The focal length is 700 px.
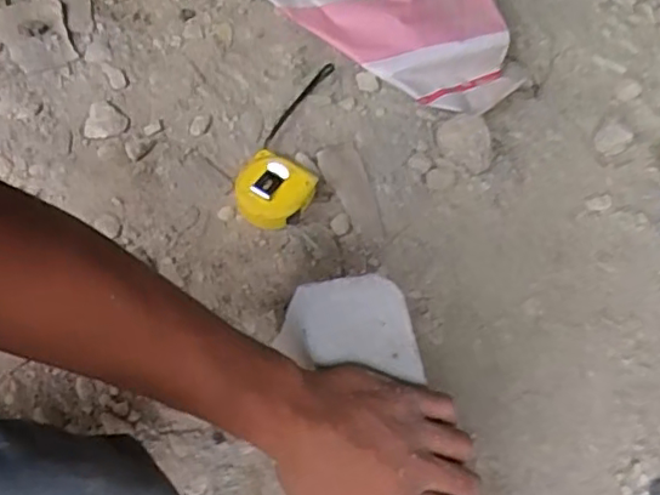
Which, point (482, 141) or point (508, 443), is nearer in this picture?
point (508, 443)

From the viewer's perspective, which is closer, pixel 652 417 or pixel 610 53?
pixel 652 417

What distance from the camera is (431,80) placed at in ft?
2.64

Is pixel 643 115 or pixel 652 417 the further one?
pixel 643 115

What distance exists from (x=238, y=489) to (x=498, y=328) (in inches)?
12.02

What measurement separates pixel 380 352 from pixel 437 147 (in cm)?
35.9

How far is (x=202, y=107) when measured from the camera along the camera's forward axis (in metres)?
0.78

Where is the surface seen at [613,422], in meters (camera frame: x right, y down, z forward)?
(0.275, 0.172, 0.702)

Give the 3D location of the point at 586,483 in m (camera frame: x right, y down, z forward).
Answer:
(0.242, 0.224, 0.678)

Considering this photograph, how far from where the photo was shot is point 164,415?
64.4cm

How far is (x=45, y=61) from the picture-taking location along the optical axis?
2.592 feet

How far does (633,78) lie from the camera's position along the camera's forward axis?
0.87 metres

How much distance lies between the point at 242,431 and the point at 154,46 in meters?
0.56

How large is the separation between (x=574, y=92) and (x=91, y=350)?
27.03 inches

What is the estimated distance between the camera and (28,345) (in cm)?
35.1

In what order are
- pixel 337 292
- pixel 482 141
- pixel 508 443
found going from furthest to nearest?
1. pixel 482 141
2. pixel 508 443
3. pixel 337 292

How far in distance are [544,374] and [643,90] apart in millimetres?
381

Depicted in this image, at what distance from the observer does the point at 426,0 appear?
0.82 metres

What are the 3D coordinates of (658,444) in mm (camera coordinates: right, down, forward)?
(316, 191, 698)

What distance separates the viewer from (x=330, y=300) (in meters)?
0.49

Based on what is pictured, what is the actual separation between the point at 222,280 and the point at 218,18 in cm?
33.3

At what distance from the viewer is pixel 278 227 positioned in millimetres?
722

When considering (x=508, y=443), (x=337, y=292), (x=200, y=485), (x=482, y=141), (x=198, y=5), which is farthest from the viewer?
(x=198, y=5)
